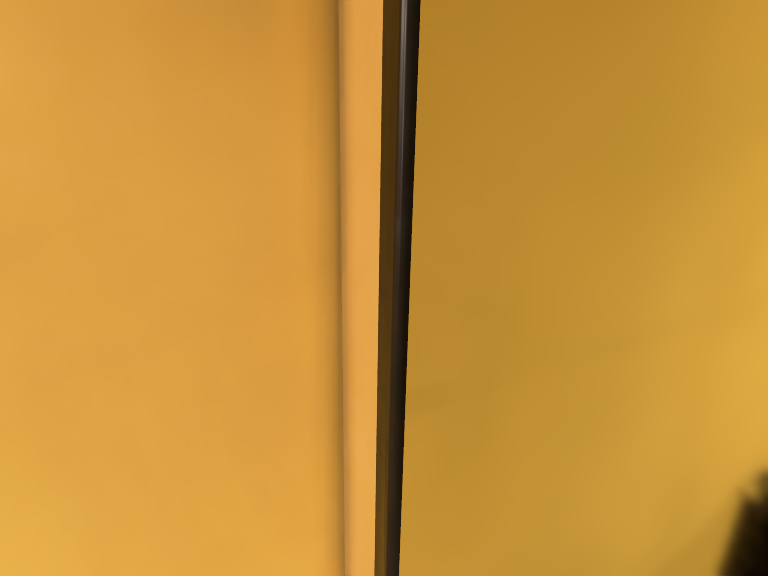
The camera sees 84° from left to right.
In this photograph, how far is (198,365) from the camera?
0.445 metres

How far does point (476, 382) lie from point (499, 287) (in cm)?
5.5

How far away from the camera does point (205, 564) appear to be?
514 mm

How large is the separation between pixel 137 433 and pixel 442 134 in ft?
1.395

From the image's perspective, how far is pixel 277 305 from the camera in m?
0.462

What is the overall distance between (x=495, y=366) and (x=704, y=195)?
0.113m

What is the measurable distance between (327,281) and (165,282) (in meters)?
0.162

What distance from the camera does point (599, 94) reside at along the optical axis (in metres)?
0.137

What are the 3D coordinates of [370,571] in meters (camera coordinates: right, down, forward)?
(-0.016, 0.334, 0.500)

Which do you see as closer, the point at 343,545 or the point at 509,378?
the point at 509,378

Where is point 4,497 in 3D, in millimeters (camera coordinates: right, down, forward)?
(-360, 199, 403)

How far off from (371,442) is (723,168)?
0.405 meters

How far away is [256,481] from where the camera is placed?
1.679 feet

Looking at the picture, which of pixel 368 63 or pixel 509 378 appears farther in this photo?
pixel 368 63

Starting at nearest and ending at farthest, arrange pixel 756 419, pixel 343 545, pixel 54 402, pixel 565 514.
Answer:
1. pixel 756 419
2. pixel 565 514
3. pixel 54 402
4. pixel 343 545

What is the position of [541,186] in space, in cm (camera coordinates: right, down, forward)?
(6.1, -3.9, 16.4)

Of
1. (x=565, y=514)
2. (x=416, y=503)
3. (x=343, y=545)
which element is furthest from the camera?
(x=343, y=545)

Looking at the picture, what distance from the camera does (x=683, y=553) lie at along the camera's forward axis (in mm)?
128

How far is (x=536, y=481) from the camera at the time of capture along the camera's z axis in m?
0.184

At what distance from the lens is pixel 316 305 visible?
0.481 metres

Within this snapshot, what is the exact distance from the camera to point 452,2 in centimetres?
20.3

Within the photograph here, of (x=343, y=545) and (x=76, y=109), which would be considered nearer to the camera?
(x=76, y=109)

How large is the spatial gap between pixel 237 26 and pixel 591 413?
0.411m
